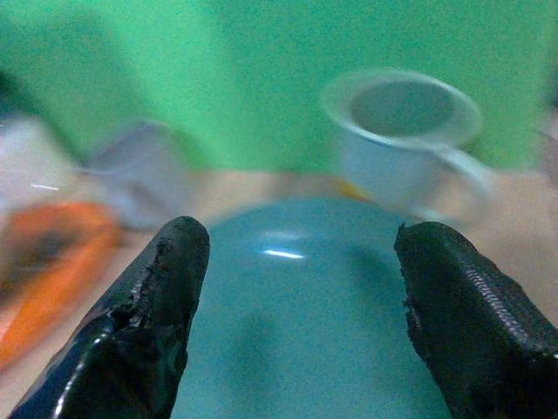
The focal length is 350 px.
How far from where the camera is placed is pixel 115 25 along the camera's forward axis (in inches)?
11.91

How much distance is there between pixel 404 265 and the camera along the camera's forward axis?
3.72 inches

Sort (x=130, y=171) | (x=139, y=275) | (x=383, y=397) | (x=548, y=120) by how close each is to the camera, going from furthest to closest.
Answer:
(x=130, y=171), (x=548, y=120), (x=383, y=397), (x=139, y=275)

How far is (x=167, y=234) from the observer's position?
0.08 m

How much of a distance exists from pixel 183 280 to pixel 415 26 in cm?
20.9

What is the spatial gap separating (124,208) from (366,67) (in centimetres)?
21.9

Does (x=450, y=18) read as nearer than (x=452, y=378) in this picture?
No

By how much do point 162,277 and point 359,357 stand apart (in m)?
0.15

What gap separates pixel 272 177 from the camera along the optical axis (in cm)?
34.3

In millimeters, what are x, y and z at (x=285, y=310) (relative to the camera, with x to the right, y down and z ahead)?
(4, 67, 223)

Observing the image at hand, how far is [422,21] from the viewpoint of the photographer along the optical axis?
208 mm

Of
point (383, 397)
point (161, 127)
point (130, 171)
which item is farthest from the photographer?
point (161, 127)

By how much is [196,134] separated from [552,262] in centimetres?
30.3

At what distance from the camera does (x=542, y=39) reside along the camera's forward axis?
0.19 m

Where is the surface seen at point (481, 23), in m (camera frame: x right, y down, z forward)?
(0.114, -0.102, 0.197)

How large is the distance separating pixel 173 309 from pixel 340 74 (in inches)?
8.64

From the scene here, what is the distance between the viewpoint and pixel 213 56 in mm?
283

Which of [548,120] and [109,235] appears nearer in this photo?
[548,120]

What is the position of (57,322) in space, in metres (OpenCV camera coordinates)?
(-0.175, 0.093, 0.277)

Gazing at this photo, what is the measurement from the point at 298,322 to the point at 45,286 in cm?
24.5

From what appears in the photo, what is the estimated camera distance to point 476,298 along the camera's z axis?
66 millimetres

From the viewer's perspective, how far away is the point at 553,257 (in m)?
0.22

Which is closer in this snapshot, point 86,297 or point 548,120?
point 548,120
